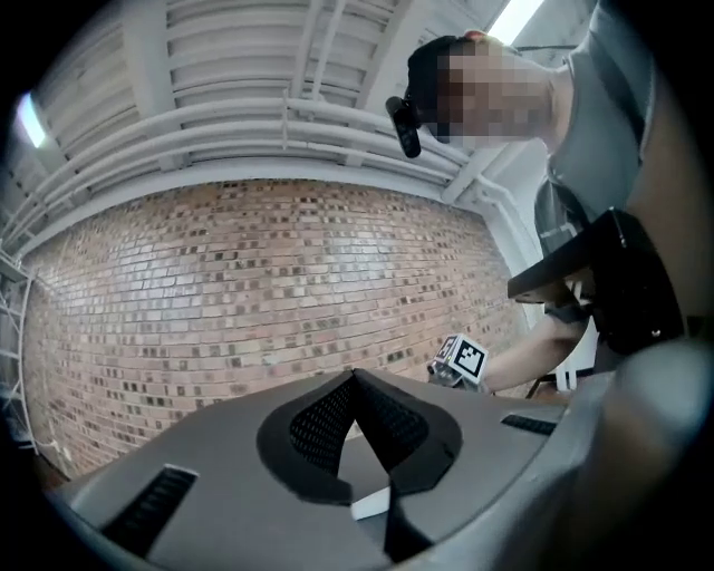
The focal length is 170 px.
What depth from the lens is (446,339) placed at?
313 millimetres

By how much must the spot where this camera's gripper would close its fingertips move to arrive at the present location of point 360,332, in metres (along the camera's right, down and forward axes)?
(0.011, 0.211, 0.749)

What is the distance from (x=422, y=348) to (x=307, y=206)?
1173 mm

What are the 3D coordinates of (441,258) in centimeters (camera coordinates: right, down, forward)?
(68.6, -19.9, 128.7)

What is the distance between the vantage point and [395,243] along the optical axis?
117.7 cm

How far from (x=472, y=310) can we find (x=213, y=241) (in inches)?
72.81

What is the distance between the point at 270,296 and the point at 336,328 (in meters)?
0.369

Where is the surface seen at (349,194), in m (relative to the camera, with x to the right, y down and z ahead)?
(-0.059, -0.693, 1.237)

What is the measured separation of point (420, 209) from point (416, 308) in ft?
3.252

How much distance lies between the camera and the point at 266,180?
3.459 feet

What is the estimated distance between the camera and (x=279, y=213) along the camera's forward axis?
98.1 centimetres

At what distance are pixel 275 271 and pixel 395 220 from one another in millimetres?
967

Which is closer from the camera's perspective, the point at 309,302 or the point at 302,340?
the point at 302,340

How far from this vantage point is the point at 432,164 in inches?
56.69

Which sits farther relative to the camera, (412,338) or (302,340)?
(412,338)

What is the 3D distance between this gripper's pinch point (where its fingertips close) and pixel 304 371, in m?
0.740

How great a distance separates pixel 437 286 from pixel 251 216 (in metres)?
1.340

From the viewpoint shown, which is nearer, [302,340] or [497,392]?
[497,392]

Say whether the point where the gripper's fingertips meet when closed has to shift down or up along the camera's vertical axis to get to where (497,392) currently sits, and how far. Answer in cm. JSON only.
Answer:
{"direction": "down", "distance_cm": 14.6}

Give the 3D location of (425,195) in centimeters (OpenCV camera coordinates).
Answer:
(72.0, -91.7, 159.2)

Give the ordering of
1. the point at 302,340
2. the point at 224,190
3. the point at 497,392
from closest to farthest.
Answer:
1. the point at 497,392
2. the point at 302,340
3. the point at 224,190

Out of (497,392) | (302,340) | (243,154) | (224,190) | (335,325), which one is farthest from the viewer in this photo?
(243,154)

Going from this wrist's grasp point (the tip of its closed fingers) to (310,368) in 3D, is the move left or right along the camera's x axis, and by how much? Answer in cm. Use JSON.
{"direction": "left", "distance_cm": 22.4}

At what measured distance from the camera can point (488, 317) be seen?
122.8 centimetres

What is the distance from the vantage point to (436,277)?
1.186 metres

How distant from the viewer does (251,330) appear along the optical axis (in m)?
0.697

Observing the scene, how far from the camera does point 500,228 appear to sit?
171.5cm
